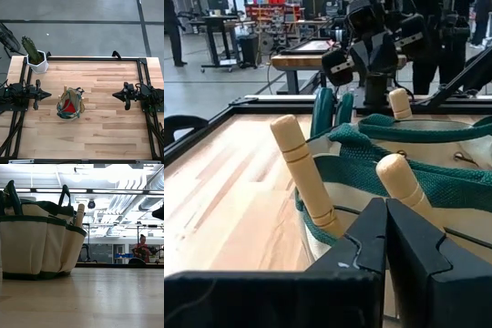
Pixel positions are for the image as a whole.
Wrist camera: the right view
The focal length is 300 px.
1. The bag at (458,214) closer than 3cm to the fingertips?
No
